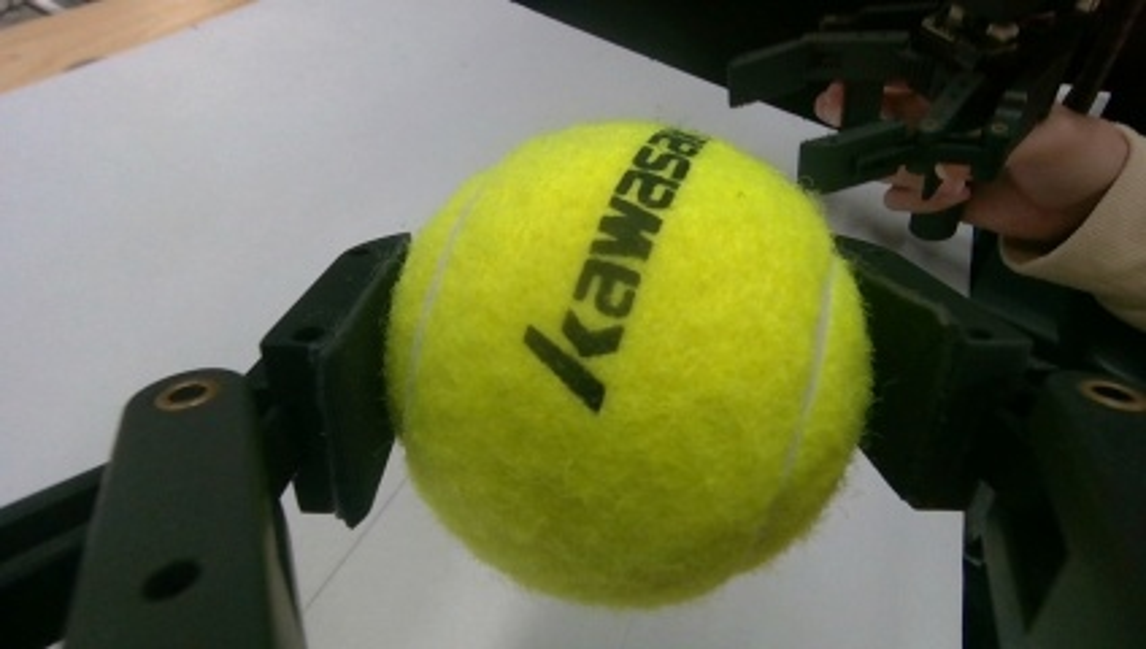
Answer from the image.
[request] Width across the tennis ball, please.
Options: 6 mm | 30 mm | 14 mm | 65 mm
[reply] 65 mm
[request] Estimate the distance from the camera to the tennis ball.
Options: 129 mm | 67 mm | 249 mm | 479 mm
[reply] 67 mm
